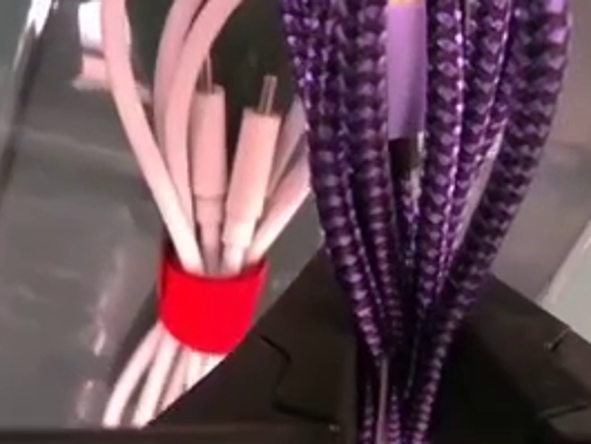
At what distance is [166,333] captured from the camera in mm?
140

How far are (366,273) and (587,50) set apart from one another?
82mm

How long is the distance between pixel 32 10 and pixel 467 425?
0.298 feet

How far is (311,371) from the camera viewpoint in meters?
0.068

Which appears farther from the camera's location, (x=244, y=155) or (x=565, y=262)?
(x=565, y=262)

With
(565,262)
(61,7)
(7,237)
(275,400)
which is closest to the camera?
(275,400)

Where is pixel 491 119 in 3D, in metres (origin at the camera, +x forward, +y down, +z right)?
(0.073, -0.010, 0.020)

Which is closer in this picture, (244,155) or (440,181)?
(440,181)

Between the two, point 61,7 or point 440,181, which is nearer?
point 440,181

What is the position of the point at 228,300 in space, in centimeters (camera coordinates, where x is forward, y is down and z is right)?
(12.6, 1.3, -1.1)

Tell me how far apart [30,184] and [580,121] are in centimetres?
10.5

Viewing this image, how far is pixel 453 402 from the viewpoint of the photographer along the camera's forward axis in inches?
3.22

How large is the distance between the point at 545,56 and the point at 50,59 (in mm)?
85

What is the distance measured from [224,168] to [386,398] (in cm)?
5.1

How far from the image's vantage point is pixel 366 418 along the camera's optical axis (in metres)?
0.084

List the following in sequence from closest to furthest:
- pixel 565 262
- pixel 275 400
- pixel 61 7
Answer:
pixel 275 400, pixel 61 7, pixel 565 262

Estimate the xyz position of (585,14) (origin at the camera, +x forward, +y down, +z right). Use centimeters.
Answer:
(12.8, -3.8, 5.3)

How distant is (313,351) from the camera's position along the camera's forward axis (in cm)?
7.1

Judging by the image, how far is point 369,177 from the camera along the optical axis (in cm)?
7.1

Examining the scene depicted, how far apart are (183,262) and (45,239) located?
3.3 centimetres

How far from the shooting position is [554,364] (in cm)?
6.8

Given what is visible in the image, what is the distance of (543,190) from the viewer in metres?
0.148

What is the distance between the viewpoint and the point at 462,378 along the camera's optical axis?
7.9 centimetres
